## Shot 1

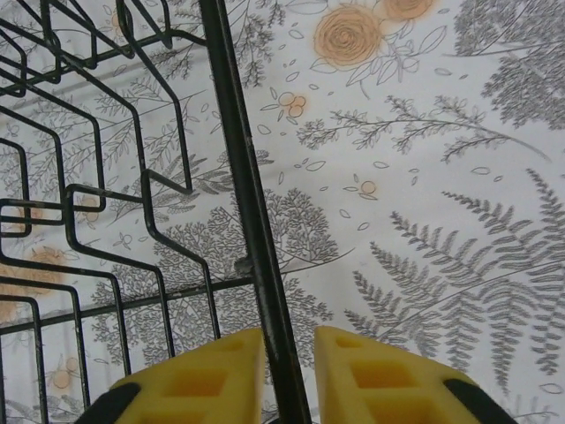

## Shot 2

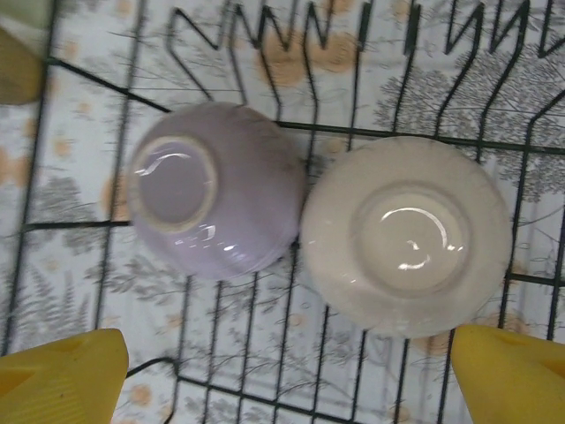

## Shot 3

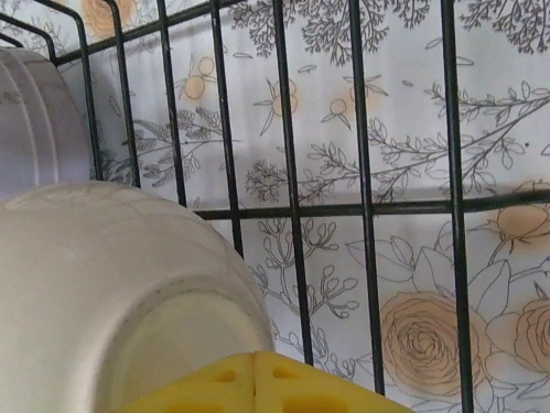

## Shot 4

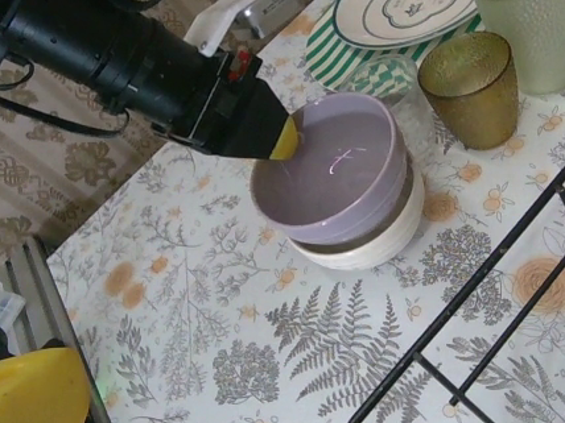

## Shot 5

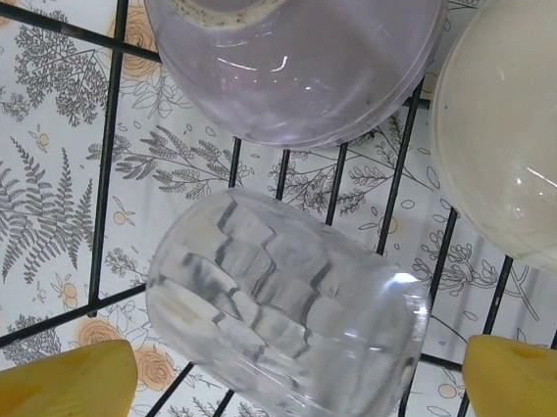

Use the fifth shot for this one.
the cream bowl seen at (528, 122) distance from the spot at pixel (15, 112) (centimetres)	29
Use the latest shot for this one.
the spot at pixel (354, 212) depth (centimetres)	19
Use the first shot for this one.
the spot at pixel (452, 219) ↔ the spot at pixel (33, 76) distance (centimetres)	29
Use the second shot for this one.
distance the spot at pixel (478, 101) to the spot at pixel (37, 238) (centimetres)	37
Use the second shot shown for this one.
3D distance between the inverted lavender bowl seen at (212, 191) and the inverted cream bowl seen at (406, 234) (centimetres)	9
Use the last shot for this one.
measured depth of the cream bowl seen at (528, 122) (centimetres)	10
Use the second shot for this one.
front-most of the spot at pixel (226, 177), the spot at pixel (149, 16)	spot at pixel (226, 177)
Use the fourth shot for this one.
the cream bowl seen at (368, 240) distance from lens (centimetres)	35
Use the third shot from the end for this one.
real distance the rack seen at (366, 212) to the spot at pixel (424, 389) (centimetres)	7
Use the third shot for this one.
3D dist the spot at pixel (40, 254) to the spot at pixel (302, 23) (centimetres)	13
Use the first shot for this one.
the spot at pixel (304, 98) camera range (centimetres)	20
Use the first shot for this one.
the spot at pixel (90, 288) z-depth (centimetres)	21
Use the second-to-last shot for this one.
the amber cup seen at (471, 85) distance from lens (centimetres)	37
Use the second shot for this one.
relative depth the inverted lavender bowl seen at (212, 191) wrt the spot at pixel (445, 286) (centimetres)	2
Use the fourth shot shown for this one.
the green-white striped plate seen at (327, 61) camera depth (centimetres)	57
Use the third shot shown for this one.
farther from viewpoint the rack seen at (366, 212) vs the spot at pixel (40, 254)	rack seen at (366, 212)
